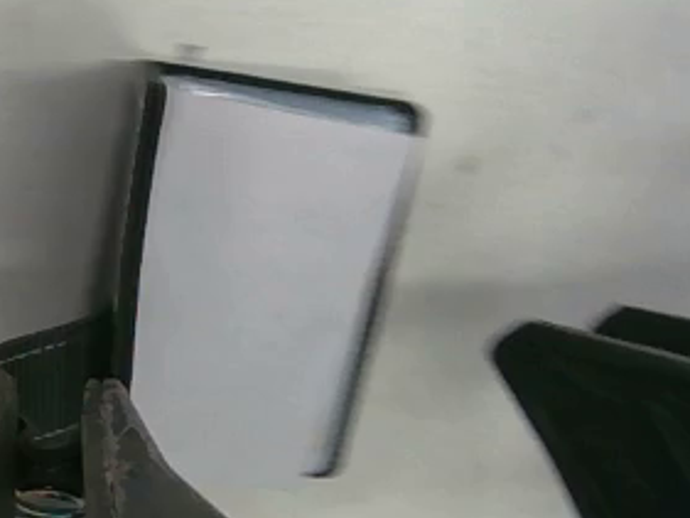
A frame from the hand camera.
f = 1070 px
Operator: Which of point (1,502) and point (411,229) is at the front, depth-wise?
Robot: Pretty sure it's point (1,502).
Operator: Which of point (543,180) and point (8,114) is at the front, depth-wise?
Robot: Pretty sure it's point (8,114).
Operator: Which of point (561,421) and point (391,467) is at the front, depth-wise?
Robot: Pretty sure it's point (561,421).
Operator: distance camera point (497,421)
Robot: I'd estimate 34.6cm.
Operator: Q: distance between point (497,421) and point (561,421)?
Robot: That's roughly 10.4cm.
